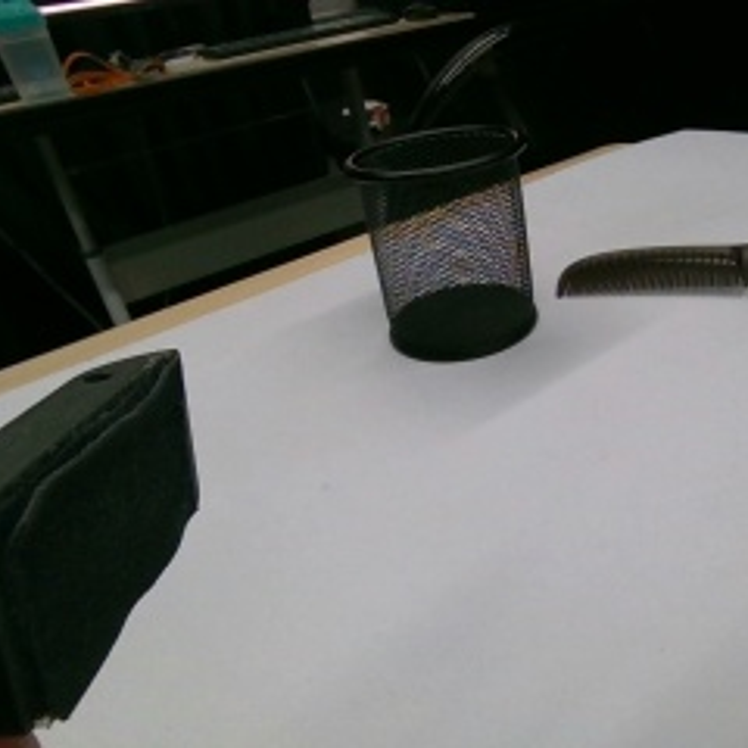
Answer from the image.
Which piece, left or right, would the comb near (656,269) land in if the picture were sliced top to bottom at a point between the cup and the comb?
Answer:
right
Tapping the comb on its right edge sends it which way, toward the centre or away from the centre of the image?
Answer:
toward the centre
